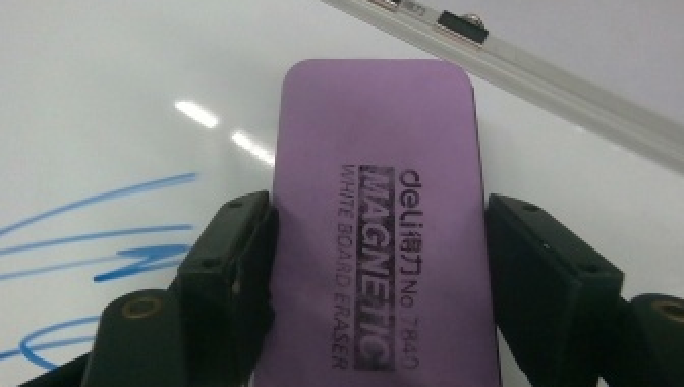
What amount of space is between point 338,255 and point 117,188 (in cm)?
8.2

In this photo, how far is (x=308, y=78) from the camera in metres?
0.10

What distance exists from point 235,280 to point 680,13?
216 millimetres

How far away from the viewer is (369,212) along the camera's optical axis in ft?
0.29

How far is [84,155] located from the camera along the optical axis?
135 mm

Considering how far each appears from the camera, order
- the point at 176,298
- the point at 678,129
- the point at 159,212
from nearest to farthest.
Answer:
the point at 176,298 < the point at 159,212 < the point at 678,129

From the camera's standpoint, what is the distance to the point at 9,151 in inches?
5.28

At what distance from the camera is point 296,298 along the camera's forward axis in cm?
8.3

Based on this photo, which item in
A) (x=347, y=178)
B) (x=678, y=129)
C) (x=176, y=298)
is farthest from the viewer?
(x=678, y=129)

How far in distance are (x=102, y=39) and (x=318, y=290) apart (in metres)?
0.13

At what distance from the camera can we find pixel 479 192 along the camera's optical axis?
0.296ft

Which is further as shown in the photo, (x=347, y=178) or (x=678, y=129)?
(x=678, y=129)

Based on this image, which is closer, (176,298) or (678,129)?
(176,298)

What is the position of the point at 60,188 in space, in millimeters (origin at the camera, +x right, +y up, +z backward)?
(-85, 1, -130)

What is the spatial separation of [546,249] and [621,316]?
0.046ft

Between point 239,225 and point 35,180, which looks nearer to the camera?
point 239,225

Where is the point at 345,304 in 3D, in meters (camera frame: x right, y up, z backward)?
(0.001, -0.021, -0.082)

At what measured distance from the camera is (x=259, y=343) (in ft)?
0.26

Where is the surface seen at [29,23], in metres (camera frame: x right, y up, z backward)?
(-0.110, 0.060, -0.154)

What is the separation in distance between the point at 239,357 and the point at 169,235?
6.7cm

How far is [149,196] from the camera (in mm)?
131

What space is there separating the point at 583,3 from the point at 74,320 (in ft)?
0.71

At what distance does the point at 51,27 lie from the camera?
15.3 cm
